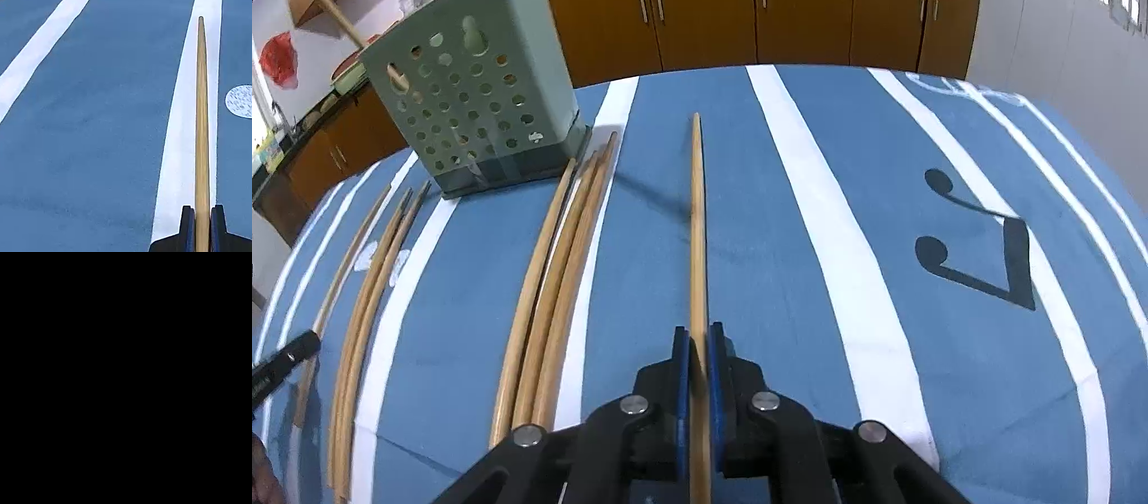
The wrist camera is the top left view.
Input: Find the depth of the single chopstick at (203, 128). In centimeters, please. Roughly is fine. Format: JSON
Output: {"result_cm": 16}
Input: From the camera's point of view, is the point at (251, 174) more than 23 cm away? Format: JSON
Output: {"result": false}
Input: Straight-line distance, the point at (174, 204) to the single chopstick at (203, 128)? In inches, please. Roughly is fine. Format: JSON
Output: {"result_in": 2}
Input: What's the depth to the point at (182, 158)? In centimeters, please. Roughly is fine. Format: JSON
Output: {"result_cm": 15}
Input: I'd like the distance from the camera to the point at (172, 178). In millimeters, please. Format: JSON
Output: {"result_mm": 143}
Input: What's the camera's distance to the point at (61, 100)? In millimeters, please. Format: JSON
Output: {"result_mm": 186}
